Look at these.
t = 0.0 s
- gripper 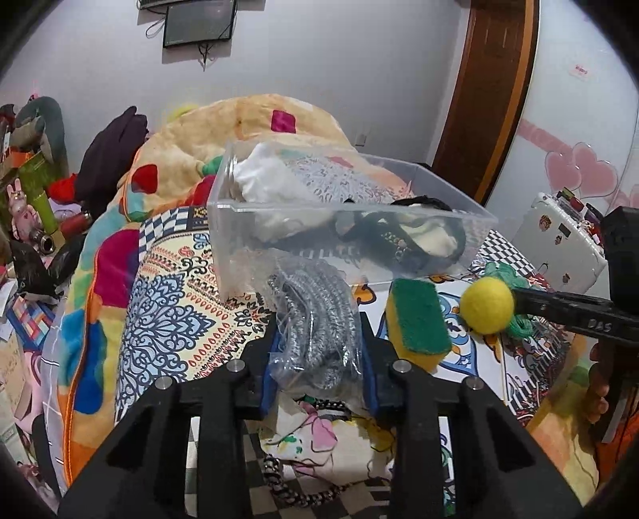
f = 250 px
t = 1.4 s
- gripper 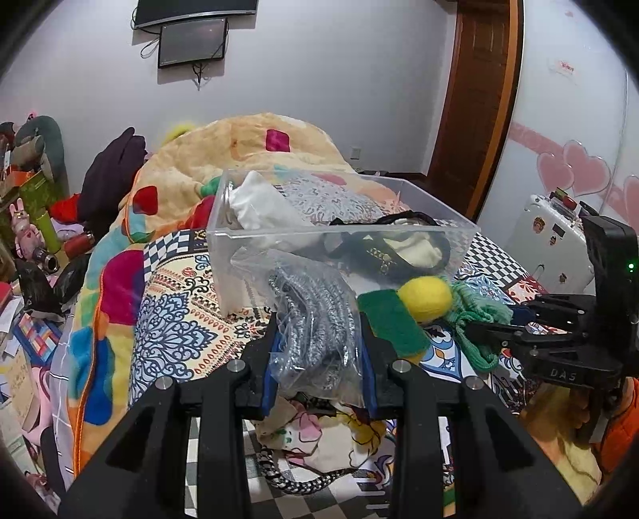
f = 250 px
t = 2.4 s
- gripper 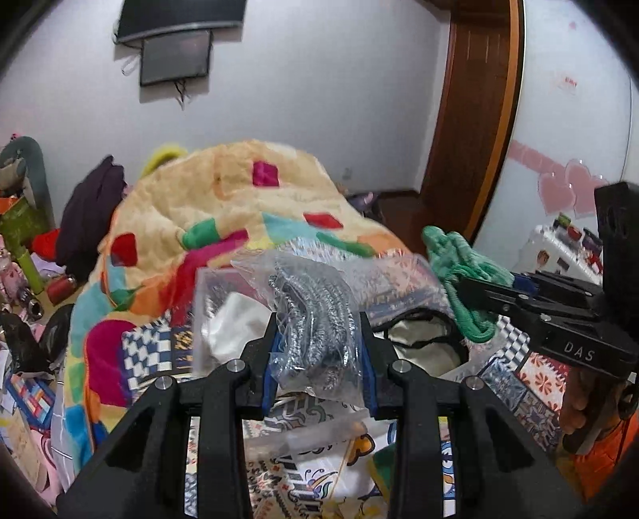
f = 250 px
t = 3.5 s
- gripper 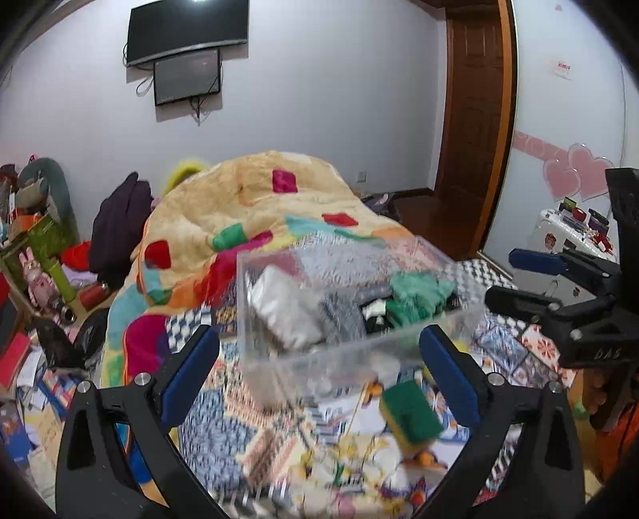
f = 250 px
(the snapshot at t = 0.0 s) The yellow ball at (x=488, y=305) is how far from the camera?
about 0.154 m
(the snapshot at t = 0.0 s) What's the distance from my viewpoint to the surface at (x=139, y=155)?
about 0.533 m
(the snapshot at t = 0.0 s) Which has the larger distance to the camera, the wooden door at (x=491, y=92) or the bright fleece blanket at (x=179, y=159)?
the wooden door
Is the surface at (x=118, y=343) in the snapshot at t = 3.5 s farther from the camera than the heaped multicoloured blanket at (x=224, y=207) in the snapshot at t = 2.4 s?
nope
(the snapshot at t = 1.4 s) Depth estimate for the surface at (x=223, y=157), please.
about 0.656 m
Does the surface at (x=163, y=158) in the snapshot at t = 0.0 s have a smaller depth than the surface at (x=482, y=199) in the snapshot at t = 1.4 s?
yep
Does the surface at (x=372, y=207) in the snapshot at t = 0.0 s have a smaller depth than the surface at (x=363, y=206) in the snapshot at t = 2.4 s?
yep
